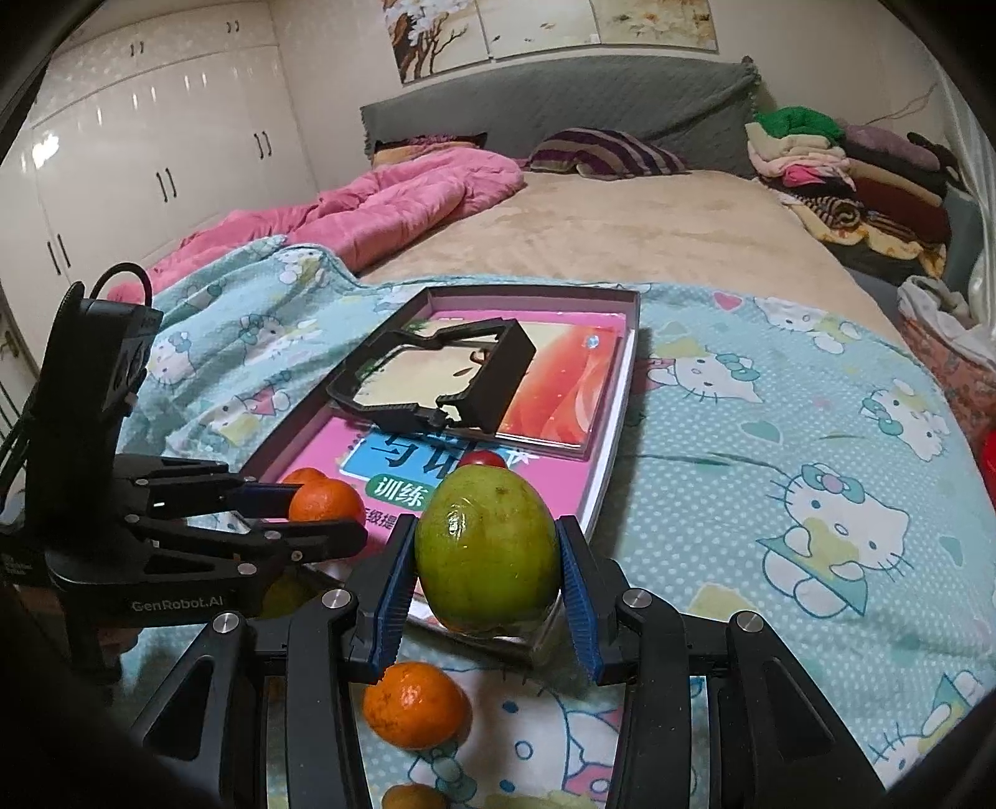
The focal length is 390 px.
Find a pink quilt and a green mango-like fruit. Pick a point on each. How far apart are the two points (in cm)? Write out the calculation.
Pink quilt: at (365, 220), depth ≈ 61.5 cm
Green mango-like fruit: at (485, 537), depth ≈ 9.6 cm
Offset in the image plane ≈ 47.3 cm
Depth offset = 61.5 − 9.6 = 51.9 cm
Total distance = √(offset in the image plane² + depth offset²) = √(47.3² + 51.9²) = 70.2 cm
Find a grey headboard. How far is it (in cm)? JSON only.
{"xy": [537, 107], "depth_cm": 139.0}
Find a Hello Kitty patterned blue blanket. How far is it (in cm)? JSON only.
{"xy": [797, 476], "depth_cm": 17.2}
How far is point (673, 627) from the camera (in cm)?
6.5
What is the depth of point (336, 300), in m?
0.514
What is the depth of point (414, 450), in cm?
25.4
